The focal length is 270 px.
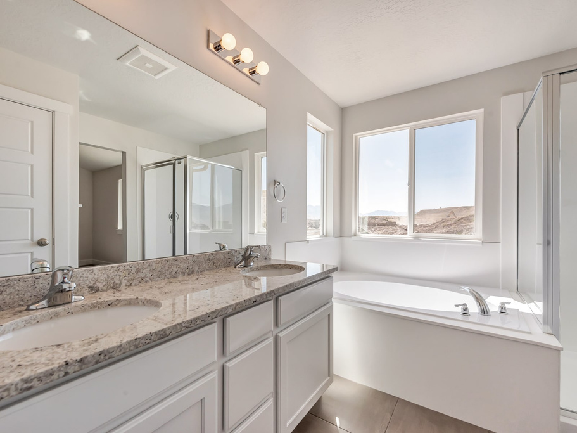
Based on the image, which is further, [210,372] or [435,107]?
[435,107]

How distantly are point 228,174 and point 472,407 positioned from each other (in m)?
1.99

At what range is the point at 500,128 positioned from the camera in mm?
2370

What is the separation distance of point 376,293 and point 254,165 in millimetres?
1772

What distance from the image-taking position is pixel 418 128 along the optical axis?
281cm

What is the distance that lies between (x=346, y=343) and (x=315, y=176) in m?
1.67

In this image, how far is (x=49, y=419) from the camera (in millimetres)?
497

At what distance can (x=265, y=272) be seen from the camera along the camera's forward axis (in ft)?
5.63

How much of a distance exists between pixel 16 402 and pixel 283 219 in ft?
5.78

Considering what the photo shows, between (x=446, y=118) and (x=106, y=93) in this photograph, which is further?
(x=446, y=118)

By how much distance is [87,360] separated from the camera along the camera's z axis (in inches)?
21.0

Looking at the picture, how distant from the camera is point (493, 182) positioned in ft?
7.87

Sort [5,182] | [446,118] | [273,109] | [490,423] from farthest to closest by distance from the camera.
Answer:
[446,118]
[273,109]
[490,423]
[5,182]

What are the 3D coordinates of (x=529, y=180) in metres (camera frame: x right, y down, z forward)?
(1.72, -0.25, 1.95)

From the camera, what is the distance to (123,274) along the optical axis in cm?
111

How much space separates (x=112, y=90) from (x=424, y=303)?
9.03 feet

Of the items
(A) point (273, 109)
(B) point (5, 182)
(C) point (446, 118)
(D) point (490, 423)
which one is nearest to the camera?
(B) point (5, 182)

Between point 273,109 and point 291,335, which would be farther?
point 273,109

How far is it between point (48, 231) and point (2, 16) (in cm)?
69

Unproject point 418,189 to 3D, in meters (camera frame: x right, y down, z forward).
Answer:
(1.34, -0.28, 2.80)

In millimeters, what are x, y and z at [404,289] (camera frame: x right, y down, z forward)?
(1109, 700, 2602)

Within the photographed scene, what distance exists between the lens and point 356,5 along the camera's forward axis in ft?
5.42

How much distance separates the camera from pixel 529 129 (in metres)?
1.97
